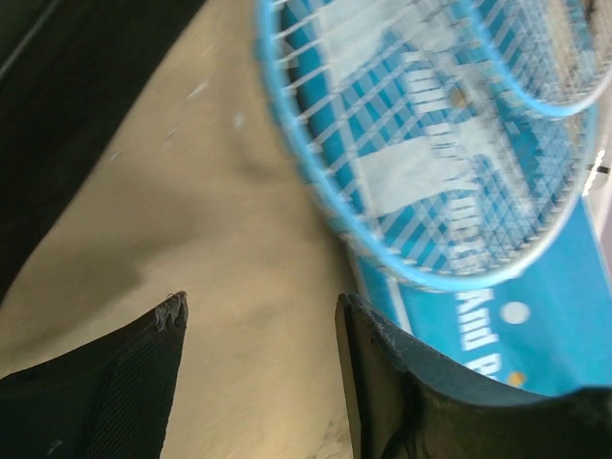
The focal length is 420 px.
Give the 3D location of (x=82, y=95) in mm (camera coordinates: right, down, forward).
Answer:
(-69, -42, 126)

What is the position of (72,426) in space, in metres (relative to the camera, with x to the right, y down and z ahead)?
(-0.036, 0.030, 0.062)

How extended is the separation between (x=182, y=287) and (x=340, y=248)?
0.329ft

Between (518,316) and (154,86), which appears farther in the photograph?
(518,316)

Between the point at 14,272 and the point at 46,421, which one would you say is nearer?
the point at 46,421

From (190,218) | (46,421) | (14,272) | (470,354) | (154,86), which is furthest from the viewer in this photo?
(470,354)

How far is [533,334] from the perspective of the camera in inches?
8.42

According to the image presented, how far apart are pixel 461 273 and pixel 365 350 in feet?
0.314

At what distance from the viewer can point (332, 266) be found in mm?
237

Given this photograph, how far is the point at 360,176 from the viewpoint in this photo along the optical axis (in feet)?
0.577

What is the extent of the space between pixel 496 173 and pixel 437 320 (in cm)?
7.5

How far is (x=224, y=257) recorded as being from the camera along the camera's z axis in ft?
0.597

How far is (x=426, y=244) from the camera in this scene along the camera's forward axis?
0.602 feet

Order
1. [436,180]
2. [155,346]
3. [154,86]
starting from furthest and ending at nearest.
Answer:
[436,180]
[154,86]
[155,346]

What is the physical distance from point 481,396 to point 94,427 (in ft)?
0.211

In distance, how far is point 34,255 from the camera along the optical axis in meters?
0.128

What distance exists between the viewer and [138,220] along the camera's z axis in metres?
0.151

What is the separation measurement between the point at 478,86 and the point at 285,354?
0.540 feet

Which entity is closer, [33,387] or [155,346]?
[33,387]

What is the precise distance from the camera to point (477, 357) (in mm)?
210

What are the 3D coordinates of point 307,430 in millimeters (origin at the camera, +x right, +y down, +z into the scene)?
(1, 124, 254)

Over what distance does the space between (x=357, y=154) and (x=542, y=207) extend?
10.2 centimetres

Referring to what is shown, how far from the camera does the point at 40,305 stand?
0.132 metres
